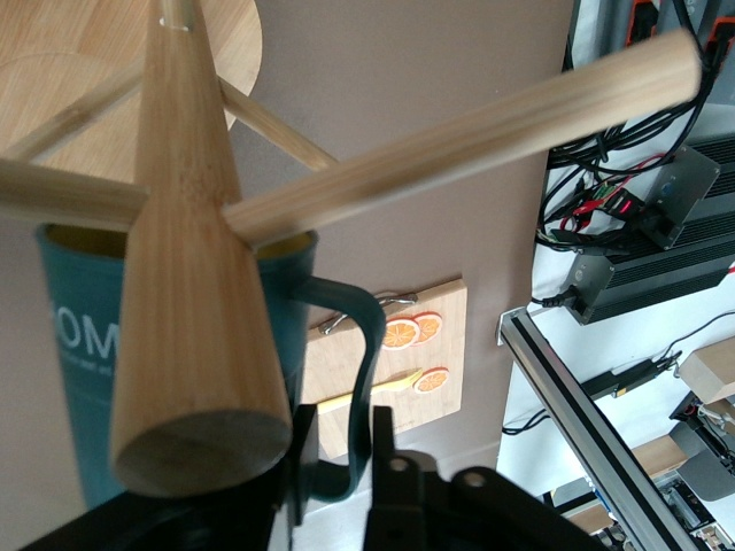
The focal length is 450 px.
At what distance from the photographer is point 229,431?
80 millimetres

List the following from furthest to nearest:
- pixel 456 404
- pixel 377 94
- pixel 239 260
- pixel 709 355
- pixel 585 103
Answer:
1. pixel 709 355
2. pixel 456 404
3. pixel 377 94
4. pixel 239 260
5. pixel 585 103

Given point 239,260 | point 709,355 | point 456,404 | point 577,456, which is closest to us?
point 239,260

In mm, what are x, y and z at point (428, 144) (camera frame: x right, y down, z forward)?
(11, -27, 87)

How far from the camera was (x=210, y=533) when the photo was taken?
0.098 metres

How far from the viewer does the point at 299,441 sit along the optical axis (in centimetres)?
13.5

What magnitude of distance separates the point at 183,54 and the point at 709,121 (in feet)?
1.844

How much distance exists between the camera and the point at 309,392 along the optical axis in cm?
57.2

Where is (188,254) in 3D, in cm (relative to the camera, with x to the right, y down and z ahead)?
(-3.9, -0.6, 9.6)

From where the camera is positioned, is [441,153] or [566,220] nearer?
[441,153]

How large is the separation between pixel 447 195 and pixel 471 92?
101mm

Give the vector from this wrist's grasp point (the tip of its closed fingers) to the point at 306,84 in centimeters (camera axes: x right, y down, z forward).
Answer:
(-3.6, -20.3, 15.5)

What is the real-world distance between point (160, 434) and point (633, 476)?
536 mm

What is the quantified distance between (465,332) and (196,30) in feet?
1.694

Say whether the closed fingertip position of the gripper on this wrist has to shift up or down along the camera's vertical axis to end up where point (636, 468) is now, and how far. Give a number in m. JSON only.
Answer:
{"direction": "down", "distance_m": 0.141}

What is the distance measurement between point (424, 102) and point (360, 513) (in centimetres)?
94.1

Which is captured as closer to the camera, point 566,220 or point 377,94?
point 377,94

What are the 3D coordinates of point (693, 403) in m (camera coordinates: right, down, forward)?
(0.945, 0.362, 1.294)

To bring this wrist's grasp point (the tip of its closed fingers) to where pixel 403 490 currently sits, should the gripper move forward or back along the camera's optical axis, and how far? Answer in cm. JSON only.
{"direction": "back", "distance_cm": 5.6}

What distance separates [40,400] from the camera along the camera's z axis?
0.451 meters

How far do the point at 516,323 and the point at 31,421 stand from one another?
23.13 inches

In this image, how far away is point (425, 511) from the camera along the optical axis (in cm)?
10.6

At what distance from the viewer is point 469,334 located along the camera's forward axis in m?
0.626

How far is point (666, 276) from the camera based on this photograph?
1.945 ft

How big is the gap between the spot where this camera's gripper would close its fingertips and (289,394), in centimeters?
3.6

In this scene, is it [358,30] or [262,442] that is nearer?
[262,442]

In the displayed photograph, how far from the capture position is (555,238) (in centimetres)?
53.7
